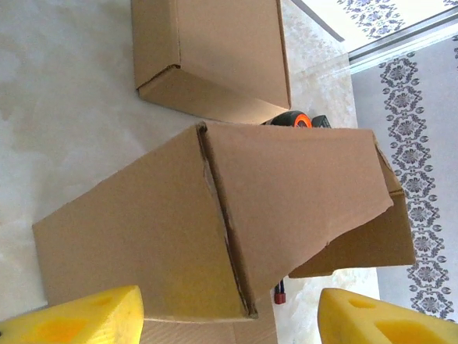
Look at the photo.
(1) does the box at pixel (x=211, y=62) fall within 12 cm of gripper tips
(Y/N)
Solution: N.
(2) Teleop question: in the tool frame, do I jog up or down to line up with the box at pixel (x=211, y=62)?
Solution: Up.
